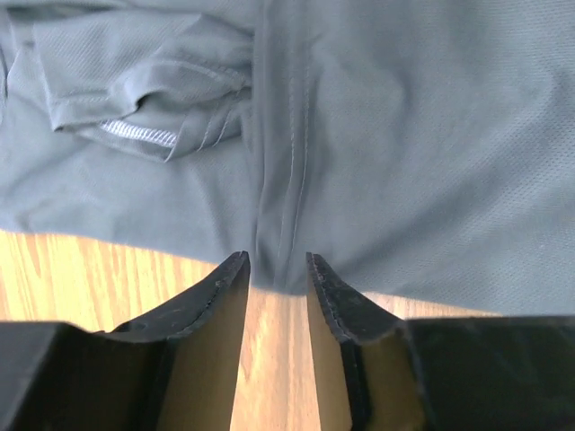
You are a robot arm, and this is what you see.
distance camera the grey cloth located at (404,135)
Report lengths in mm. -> 153 millimeters
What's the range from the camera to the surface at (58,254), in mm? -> 243 millimeters
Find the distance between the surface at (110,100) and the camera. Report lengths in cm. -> 18.4 centimeters
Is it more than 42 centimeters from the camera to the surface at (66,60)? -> no
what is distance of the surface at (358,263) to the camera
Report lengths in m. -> 0.170 meters
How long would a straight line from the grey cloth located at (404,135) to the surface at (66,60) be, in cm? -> 17.9 centimeters
